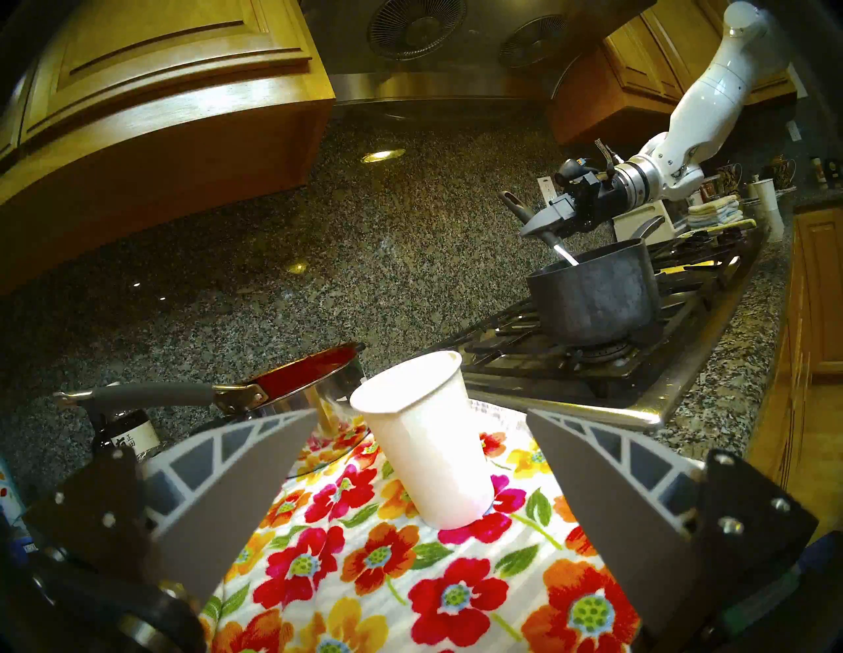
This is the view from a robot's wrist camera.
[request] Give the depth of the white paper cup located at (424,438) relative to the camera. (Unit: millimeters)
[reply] About 190 millimeters.
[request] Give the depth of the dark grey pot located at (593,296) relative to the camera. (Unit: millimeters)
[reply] About 330 millimeters.
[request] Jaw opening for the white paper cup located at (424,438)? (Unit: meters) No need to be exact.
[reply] About 0.07 meters.
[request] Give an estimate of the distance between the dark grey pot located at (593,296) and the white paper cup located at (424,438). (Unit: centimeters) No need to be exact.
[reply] About 25 centimeters.
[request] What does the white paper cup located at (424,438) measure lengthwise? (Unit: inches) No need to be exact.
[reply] About 5 inches.
